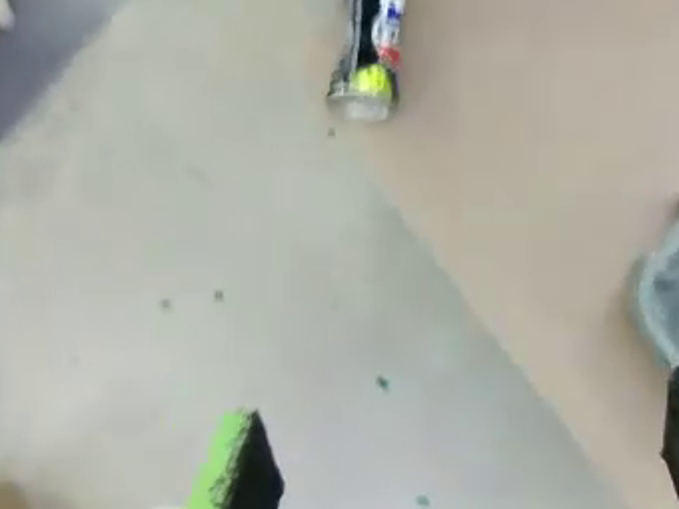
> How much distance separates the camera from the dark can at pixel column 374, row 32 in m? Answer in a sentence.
By my estimate, the dark can at pixel column 374, row 32 is 0.5 m from the camera.
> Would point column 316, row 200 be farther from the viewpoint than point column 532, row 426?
Yes.
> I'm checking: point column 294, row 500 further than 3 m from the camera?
No.
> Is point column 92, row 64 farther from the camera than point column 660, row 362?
Yes.
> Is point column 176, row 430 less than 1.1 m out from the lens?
No.
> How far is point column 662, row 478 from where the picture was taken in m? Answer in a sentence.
From where the picture was taken, point column 662, row 478 is about 0.4 m away.
